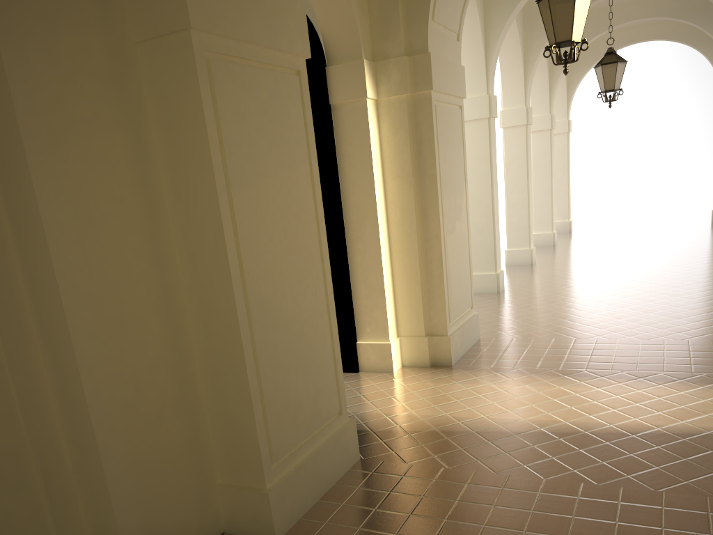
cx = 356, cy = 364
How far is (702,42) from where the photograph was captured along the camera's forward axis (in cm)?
1961

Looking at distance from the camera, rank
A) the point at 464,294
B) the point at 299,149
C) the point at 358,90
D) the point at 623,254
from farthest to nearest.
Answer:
the point at 623,254
the point at 464,294
the point at 358,90
the point at 299,149

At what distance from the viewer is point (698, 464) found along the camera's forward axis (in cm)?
512

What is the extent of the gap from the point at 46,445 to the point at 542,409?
487 cm

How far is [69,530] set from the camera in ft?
13.0

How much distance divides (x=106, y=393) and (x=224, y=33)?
96.5 inches

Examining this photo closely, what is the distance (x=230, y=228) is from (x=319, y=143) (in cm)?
421

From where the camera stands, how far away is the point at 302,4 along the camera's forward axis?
4.81 m

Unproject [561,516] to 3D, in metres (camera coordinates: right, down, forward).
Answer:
(1.55, 1.14, 4.59)

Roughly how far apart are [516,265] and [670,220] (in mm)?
10394

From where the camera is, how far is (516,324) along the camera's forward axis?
10.4 meters

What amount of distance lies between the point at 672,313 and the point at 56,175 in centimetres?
948

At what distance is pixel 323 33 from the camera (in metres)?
7.47

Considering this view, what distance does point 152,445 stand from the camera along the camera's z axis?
164 inches

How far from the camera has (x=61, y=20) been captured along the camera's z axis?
136 inches

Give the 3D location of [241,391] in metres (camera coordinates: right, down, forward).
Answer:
(-0.83, 0.20, 4.44)

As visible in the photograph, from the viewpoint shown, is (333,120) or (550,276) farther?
(550,276)

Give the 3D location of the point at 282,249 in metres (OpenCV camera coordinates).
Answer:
(-0.57, -0.89, 4.72)

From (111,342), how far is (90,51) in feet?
5.71

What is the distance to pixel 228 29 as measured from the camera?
4.01m

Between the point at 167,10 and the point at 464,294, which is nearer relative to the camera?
the point at 167,10

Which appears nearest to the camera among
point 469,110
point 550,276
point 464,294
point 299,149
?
point 299,149
